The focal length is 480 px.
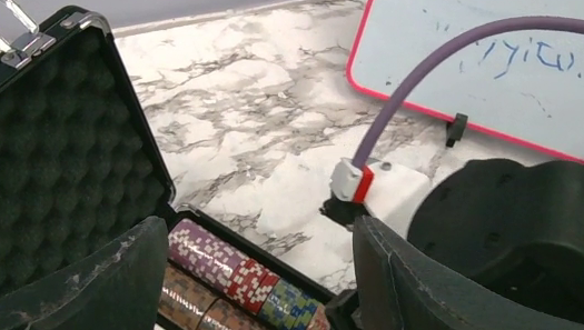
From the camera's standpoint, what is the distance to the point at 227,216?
49.2 cm

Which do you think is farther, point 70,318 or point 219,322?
point 219,322

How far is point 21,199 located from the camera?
0.309 m

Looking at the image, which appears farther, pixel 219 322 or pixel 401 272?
pixel 219 322

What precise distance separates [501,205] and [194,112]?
16.88 inches

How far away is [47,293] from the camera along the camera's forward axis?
0.280 ft

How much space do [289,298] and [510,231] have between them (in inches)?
10.69

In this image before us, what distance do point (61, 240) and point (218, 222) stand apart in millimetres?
138

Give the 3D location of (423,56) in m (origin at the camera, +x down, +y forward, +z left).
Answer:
(-0.125, 0.553, -0.150)

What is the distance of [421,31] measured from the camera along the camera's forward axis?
1.795ft

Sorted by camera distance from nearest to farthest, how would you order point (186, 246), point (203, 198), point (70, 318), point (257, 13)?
point (70, 318)
point (186, 246)
point (203, 198)
point (257, 13)

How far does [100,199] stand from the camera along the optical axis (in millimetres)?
378

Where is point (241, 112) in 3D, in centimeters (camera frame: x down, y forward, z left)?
(-6.1, 56.2, 5.9)

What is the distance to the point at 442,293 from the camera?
8.6 cm

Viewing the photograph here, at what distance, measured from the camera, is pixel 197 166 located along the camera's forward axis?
0.517 m

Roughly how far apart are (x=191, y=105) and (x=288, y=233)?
0.192 m

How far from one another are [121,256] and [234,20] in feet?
1.891

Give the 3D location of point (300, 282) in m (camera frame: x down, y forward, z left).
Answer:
(0.106, 0.433, -0.008)

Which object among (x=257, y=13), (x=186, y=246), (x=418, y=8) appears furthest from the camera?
(x=257, y=13)

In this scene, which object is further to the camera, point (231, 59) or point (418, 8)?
point (231, 59)

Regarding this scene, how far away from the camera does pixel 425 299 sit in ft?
0.273

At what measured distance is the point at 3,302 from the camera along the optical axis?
0.082m

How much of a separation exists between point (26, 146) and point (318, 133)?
329 mm
